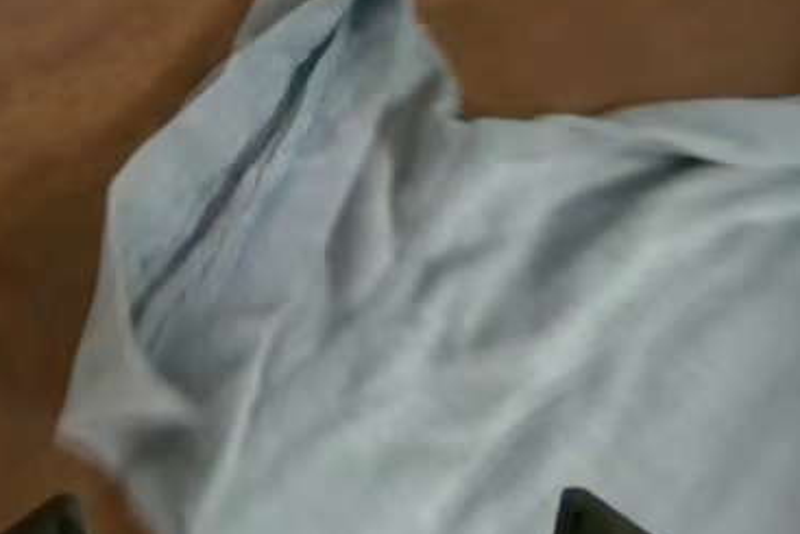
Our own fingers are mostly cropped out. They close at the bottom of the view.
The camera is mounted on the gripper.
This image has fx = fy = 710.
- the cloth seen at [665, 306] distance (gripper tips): 129mm
